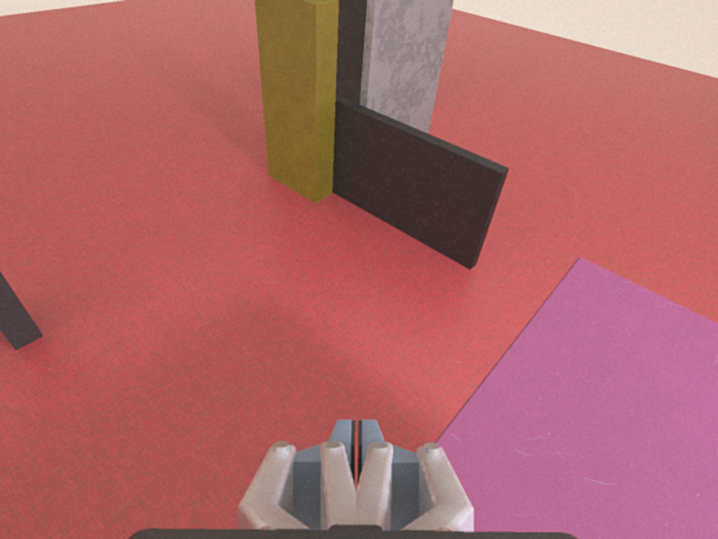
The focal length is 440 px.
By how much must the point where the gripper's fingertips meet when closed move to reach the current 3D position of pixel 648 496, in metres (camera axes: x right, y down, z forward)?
(0.251, 0.132, 0.224)

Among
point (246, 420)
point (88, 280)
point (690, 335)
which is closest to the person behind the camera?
point (690, 335)

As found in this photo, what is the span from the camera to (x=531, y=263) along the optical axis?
160.7cm

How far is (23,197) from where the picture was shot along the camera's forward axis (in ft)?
5.51

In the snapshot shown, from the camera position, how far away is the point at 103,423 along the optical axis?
1054 mm

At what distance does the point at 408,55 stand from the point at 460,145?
2.262ft

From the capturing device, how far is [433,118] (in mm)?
2476

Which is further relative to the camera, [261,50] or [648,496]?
[261,50]

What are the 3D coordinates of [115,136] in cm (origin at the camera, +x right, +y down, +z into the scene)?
(-115.3, -62.9, 207.3)

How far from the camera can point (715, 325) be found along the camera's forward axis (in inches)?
21.08

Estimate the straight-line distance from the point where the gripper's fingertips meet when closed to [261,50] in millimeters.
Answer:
1664

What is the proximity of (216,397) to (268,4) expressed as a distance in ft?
4.03

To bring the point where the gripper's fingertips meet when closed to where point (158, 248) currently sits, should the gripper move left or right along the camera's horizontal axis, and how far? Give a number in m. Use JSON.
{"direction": "left", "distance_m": 0.697}

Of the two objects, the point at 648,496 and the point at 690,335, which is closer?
the point at 648,496

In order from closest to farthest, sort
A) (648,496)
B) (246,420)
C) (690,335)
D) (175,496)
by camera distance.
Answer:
(648,496) → (690,335) → (175,496) → (246,420)

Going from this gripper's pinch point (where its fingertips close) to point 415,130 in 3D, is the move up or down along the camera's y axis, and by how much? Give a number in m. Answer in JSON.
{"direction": "up", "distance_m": 0.523}

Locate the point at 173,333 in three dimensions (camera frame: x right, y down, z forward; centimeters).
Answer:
(-53.5, 18.5, 126.2)

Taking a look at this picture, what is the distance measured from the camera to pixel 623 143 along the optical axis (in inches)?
94.99

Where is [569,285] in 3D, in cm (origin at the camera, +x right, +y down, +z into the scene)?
(27.4, 2.1, 57.0)

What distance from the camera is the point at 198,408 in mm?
1099

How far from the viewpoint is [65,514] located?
0.91 m

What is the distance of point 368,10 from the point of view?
4.717ft

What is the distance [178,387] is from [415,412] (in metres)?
0.62

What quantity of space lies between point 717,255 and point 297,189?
1.69m

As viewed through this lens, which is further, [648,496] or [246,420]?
[246,420]

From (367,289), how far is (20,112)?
6.717 feet

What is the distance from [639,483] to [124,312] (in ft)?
4.33
